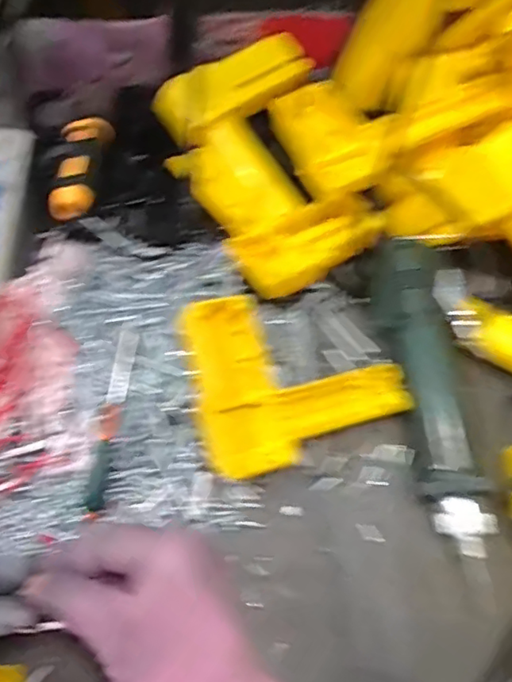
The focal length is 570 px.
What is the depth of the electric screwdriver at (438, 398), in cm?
39.8
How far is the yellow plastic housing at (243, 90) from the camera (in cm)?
47.5
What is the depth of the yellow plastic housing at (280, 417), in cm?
39.3
